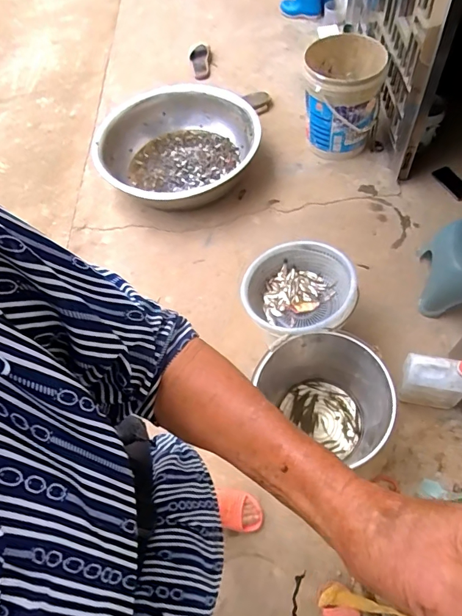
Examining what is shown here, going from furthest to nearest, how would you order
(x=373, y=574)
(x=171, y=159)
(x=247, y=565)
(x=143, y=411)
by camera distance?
(x=171, y=159) > (x=247, y=565) > (x=143, y=411) > (x=373, y=574)

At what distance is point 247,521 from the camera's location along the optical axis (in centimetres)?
107.5

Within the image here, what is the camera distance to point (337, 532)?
204 millimetres

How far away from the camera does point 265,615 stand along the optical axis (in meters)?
0.984

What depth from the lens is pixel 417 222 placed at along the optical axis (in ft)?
4.829

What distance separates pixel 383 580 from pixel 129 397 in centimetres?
19.0

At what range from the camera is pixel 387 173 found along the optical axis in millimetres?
1582

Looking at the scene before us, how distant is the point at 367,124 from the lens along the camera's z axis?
1.519 metres

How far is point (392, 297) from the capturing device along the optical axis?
1.353 m

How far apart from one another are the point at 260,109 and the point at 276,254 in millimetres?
884

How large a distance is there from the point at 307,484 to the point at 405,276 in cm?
127.9

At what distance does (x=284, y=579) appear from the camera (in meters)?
1.018

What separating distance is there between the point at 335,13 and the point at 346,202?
106.9 centimetres

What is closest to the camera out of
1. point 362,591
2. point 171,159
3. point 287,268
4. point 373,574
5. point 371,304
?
point 373,574

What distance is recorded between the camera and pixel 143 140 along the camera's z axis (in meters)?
1.698

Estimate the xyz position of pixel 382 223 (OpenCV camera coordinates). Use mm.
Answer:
(566, -317, 1506)

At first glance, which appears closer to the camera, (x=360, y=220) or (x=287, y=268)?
(x=287, y=268)

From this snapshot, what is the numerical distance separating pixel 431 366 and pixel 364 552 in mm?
944

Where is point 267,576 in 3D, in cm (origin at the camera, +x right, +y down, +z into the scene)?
(9.2, 65.7, 102.8)

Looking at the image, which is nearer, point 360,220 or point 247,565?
point 247,565

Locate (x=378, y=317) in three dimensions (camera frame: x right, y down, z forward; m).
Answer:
(0.494, 0.029, 1.358)

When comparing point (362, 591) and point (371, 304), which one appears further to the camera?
point (371, 304)

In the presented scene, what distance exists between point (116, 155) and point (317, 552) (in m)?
1.561
